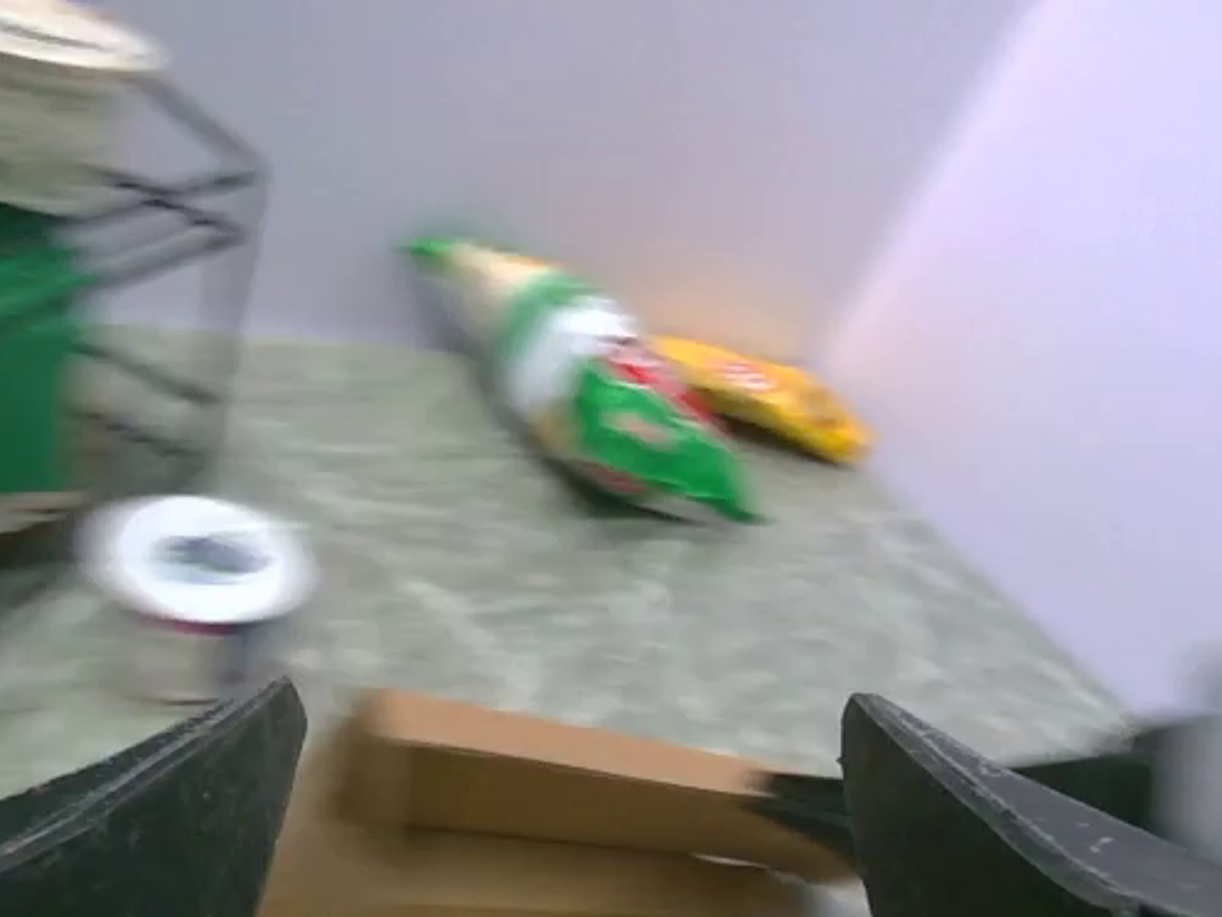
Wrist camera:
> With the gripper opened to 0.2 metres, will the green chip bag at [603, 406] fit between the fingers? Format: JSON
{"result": true}
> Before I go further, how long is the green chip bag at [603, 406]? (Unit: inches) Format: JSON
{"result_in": 9.5}
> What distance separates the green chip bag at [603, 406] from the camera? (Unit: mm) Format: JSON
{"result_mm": 559}
